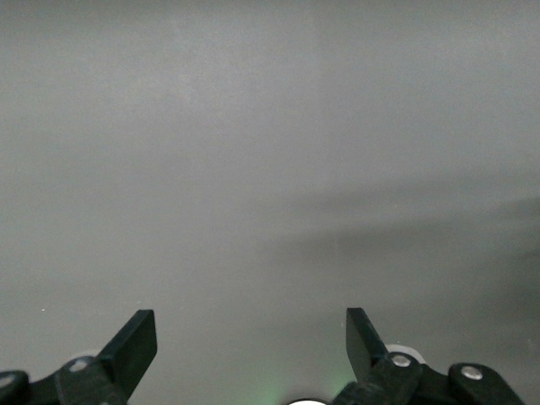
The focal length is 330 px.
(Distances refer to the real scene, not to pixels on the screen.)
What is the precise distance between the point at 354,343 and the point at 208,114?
466 millimetres

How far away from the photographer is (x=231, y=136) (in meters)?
0.537

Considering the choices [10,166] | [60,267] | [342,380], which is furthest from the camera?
[342,380]

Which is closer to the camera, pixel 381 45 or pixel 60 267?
pixel 381 45

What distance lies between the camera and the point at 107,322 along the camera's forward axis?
62.2 centimetres

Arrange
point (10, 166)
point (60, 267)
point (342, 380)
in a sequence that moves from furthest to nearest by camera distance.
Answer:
point (342, 380)
point (60, 267)
point (10, 166)

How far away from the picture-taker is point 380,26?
495 millimetres

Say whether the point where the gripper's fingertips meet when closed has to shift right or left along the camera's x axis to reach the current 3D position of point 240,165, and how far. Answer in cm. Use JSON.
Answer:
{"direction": "left", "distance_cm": 4.4}

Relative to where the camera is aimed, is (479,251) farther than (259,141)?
Yes

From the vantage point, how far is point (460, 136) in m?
0.533

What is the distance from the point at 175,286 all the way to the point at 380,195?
0.403 meters

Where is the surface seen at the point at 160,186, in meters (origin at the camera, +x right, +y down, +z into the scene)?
(-0.192, -0.033, 0.559)

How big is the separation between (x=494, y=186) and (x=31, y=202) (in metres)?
0.801

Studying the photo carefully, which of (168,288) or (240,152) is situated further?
(168,288)

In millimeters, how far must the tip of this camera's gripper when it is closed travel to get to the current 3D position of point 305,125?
420

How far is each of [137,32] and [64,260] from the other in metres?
0.415

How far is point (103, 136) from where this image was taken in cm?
53.9

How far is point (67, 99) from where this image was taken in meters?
0.525

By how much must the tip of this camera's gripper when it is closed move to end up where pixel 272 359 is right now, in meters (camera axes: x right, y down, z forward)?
(0.011, 0.239, 0.474)

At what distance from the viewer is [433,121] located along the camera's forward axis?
528 millimetres

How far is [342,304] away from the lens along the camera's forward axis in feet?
1.992

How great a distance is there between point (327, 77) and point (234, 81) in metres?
0.148

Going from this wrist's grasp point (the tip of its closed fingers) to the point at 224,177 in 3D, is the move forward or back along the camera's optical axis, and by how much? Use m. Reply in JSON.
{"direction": "forward", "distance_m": 0.389}

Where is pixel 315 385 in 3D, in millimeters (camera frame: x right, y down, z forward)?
(87, 358, 650)

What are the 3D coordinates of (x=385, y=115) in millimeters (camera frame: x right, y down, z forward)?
(182, -147, 526)

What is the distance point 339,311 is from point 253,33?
0.501m

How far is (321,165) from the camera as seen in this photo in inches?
21.54
